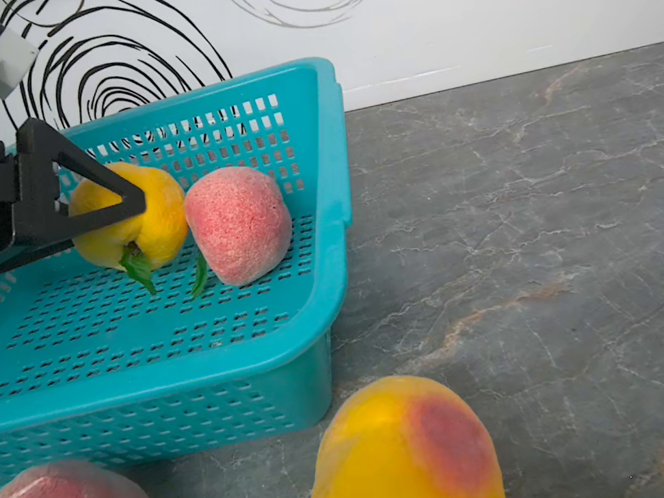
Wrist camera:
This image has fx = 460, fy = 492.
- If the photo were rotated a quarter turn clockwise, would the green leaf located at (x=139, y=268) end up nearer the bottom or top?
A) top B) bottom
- A
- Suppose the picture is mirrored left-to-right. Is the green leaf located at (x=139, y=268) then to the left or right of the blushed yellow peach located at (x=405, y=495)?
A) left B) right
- B
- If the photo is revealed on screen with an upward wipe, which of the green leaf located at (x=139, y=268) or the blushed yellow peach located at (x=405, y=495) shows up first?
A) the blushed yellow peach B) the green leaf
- A
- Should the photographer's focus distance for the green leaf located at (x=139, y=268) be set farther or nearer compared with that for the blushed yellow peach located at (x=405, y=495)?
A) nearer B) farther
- B
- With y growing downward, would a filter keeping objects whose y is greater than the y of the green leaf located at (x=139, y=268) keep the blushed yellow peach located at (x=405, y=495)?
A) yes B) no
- A
